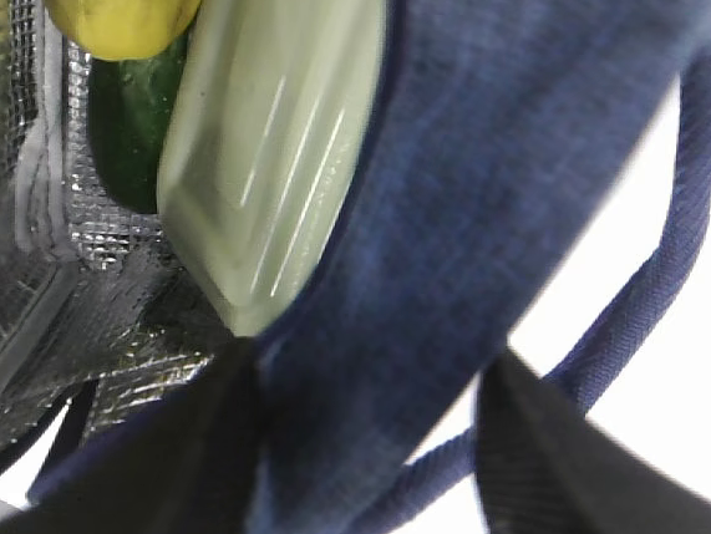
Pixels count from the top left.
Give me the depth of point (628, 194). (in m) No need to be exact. Its depth is about 0.21 meters.
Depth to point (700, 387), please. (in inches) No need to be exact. I'd say 8 inches.
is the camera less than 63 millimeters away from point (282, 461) no
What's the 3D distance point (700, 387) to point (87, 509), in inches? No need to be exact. The distance is about 8 inches.
